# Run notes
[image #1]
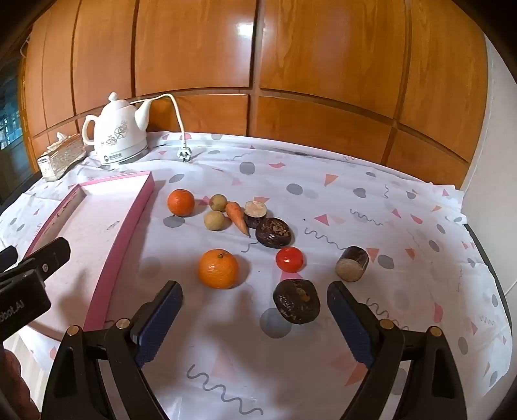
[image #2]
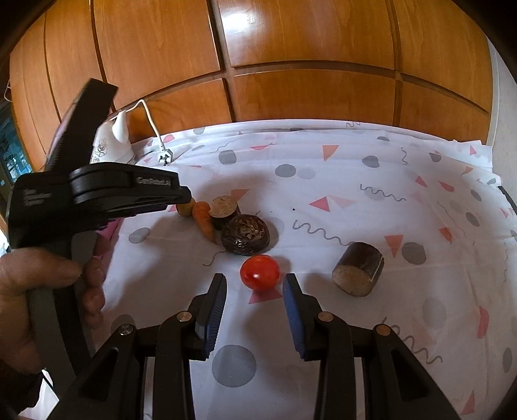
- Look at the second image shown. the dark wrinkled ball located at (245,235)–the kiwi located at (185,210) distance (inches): 4
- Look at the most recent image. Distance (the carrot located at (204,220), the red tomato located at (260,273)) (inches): 4
